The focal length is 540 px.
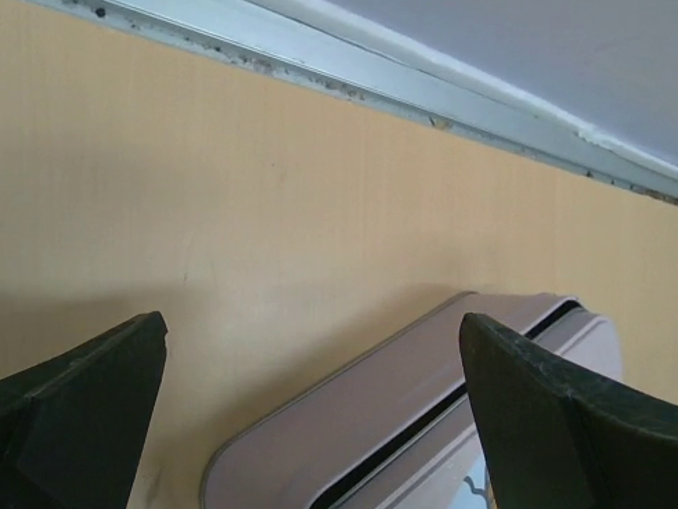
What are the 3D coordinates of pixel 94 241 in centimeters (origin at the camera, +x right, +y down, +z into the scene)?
(-7.9, -0.4, 17.3)

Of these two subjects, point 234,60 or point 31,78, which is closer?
point 31,78

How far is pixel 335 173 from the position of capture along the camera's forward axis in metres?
0.236

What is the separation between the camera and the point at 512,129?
0.338 metres

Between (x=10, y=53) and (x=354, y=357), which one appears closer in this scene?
(x=10, y=53)

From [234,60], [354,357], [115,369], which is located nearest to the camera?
[115,369]

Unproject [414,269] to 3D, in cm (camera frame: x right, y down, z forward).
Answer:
(3.7, 0.7, 26.5)

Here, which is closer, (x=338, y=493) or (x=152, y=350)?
(x=152, y=350)

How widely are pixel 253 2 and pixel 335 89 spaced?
0.170ft

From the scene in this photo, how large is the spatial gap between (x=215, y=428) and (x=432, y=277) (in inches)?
5.14

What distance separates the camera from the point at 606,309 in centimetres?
38.6

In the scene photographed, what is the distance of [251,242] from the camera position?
0.684 ft

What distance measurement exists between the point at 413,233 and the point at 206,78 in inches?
4.75

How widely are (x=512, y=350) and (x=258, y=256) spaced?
0.121m

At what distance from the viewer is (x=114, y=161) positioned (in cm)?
17.7

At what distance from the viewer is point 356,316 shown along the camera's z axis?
0.790ft

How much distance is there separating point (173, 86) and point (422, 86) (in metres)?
0.144

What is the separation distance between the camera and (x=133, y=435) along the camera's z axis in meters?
0.126

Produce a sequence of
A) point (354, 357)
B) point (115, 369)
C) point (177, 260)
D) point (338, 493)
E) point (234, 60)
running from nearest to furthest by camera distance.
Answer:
point (115, 369) < point (338, 493) < point (177, 260) < point (234, 60) < point (354, 357)

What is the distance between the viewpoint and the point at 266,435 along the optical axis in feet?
0.642

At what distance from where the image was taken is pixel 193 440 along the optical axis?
0.627 feet

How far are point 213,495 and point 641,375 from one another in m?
0.365

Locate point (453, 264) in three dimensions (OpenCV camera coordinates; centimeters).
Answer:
(5.9, 0.6, 28.3)
